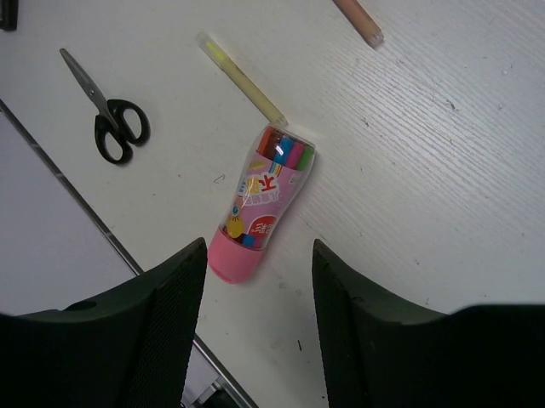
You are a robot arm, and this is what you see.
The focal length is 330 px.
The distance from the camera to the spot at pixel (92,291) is 36.3cm.
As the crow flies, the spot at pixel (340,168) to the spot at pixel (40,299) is 37.9cm.
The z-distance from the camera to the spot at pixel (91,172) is 35.9cm.
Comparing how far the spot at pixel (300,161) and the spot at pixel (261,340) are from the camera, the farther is the spot at pixel (261,340).
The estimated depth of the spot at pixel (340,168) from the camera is 27.0cm.
